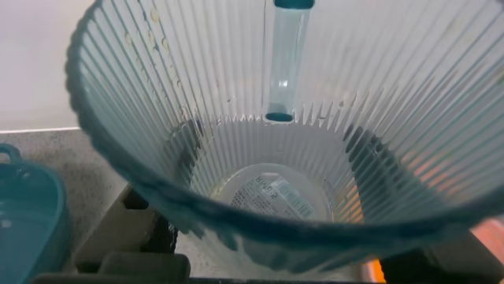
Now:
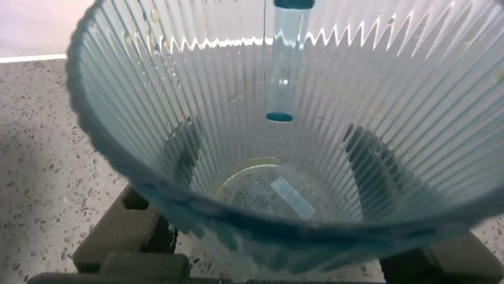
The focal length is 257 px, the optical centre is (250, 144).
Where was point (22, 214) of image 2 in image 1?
[98, 208]
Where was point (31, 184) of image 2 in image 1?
[101, 194]
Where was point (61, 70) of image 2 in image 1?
hidden
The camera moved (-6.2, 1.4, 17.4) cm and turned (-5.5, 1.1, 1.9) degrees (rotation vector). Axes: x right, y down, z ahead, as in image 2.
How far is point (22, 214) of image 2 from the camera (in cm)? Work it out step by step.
Match in image 1: (98, 208)
Lens distortion: small
With the camera's turn undone = (98, 208) rotated by (5.5, -1.1, -1.9) degrees = (96, 188)
Parallax in x = 96 - 22 = 74 px
Pixels from centre = 96 - 250 = -154 px
Depth = (focal length · move right - pixels from centre · move ahead) / parallax = (257 · (-6.2) - (-154) · 17.4) / 74 = (-1593.4 - (-2679.6)) / 74 = 1086.2 / 74 = 14.7 cm
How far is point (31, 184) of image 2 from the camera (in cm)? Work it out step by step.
Match in image 1: (101, 194)
Lens distortion: small
With the camera's turn undone = (101, 194) rotated by (5.5, -1.1, -1.9) degrees = (98, 174)
Parallax in x = 98 - 31 = 67 px
Pixels from centre = 98 - 250 = -152 px
Depth = (focal length · move right - pixels from centre · move ahead) / parallax = (257 · (-6.2) - (-152) · 17.4) / 67 = (-1593.4 - (-2644.8)) / 67 = 1051.4 / 67 = 15.7 cm
